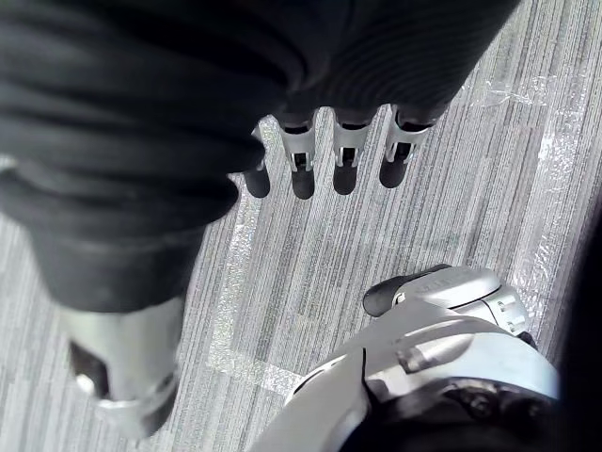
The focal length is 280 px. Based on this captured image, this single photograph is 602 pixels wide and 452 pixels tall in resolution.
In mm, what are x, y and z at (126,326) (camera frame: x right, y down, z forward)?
(-37, 20, 62)

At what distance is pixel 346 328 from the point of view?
22.65 inches

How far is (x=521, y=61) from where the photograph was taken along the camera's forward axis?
52.8 cm

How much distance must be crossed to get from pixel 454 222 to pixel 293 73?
0.563 m

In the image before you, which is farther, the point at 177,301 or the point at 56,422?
the point at 56,422

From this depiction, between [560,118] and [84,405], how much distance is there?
1236 mm

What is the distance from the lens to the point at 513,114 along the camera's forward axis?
0.528m

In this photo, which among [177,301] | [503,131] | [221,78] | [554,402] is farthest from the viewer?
[503,131]

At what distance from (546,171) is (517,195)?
0.226 feet

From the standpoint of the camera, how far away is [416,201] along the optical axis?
21.98 inches

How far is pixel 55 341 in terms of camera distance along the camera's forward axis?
0.756 metres

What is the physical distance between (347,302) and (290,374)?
0.193 meters

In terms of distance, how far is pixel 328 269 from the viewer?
1.922ft

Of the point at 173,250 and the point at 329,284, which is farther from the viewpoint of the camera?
the point at 329,284

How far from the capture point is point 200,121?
0.052 metres

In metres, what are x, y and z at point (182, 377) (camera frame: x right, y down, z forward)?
(-0.262, 0.324, 0.658)

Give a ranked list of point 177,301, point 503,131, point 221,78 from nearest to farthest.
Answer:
point 221,78 → point 177,301 → point 503,131

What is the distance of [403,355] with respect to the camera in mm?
150

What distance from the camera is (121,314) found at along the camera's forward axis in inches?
2.40

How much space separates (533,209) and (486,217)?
3.27 inches

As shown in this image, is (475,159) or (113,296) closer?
(113,296)

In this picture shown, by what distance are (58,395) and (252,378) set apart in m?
0.563

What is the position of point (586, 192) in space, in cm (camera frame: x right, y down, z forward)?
(52.4, -8.1, 50.3)
